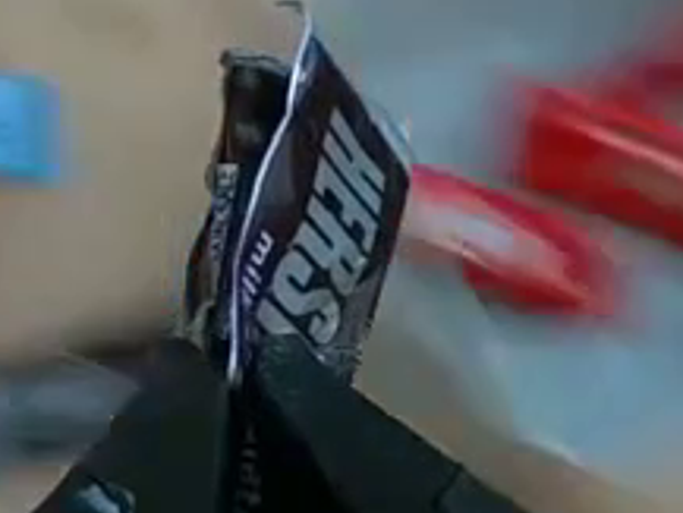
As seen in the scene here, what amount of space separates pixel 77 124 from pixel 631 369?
0.564 ft

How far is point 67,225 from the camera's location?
28.2cm

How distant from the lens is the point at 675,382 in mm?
307

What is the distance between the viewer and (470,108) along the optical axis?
32.5 centimetres

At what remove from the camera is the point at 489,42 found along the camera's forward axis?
330 mm

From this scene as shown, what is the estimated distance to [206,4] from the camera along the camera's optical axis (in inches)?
12.61

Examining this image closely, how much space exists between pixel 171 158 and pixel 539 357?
0.386ft

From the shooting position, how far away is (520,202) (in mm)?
315

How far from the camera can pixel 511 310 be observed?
302mm

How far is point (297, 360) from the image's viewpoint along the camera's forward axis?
102mm

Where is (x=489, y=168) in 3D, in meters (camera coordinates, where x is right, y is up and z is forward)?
(0.042, 0.026, 0.318)

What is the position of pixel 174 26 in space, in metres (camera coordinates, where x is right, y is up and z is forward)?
(-0.053, 0.072, 0.315)

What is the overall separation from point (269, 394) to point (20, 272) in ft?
0.655

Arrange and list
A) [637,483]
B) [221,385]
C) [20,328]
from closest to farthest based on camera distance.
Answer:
[221,385]
[20,328]
[637,483]

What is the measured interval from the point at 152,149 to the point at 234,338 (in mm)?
202

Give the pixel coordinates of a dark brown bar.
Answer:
[310, 243]

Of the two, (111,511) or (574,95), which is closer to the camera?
(111,511)

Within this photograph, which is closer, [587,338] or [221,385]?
[221,385]
